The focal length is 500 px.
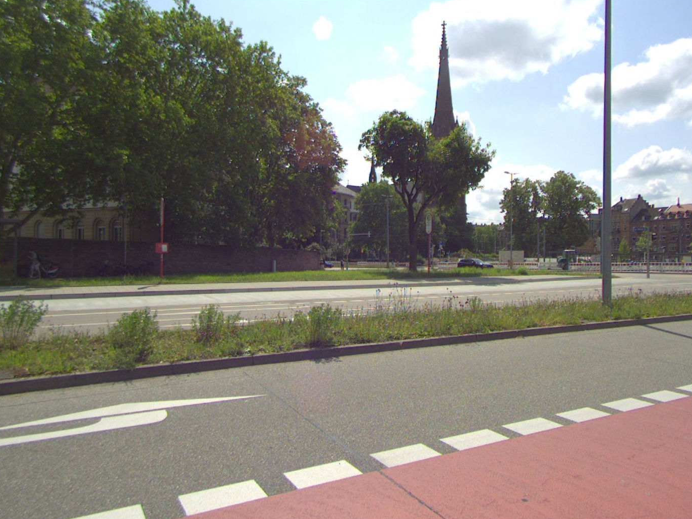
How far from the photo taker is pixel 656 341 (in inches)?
332

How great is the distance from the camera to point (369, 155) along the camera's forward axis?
3383cm

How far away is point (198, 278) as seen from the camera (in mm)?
22141

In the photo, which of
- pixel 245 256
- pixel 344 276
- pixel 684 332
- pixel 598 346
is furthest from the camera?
pixel 245 256

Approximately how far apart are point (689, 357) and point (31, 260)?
98.7 feet

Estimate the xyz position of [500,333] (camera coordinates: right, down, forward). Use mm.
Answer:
(2658, 1225, 8692)

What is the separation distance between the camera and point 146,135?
29.0 meters

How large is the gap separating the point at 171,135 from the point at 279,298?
23304 millimetres

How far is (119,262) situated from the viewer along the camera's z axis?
32.8 meters

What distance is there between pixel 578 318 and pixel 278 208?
110 ft

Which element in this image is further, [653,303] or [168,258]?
[168,258]

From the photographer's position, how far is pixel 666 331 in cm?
952

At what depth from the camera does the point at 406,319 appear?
8.23m

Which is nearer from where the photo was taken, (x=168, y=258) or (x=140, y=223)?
(x=168, y=258)

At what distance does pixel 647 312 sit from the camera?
11.2 metres

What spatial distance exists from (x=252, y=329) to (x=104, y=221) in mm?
48100

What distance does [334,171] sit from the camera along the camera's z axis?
48.2 meters

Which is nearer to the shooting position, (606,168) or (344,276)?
(606,168)

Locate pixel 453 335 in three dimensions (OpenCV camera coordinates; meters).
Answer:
(1.75, 1.19, 8.22)

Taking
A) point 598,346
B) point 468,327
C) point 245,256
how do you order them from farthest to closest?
point 245,256, point 468,327, point 598,346

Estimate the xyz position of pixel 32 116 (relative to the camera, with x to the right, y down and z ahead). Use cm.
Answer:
(-1411, -619, 2183)

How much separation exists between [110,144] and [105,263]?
371 inches

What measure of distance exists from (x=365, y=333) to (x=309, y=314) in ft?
3.23
